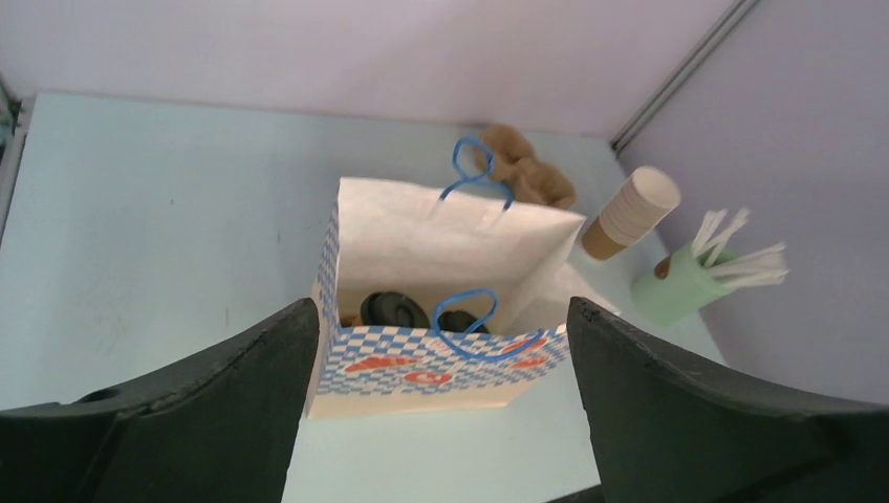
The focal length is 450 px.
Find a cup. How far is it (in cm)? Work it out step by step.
Pixel: (646, 198)
Opposite edges: (589, 254), (667, 176)
Apparent size = sqrt((667 - 589)**2 + (254 - 176)**2) = 110 px
True size ~ 19.2 cm
Distance from the camera = focal length * true size / apparent size = 450 * 19.2 / 110 = 78.5 cm
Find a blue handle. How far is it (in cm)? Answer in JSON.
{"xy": [468, 293], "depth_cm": 61.1}
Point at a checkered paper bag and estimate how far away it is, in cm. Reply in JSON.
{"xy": [427, 243], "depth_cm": 53.4}
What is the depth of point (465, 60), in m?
0.81
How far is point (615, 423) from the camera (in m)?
0.11
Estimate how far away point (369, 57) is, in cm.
75.3
